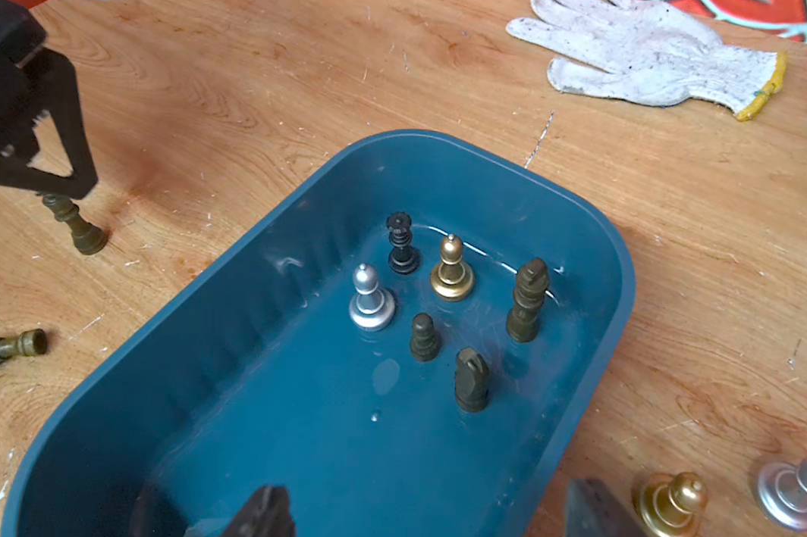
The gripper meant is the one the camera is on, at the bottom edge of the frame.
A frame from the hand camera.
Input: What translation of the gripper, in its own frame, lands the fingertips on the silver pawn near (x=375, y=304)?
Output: Left: 0.030 m / down: 0.074 m / forward: 0.166 m.
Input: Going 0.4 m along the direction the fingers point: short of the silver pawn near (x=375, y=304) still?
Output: Nope.
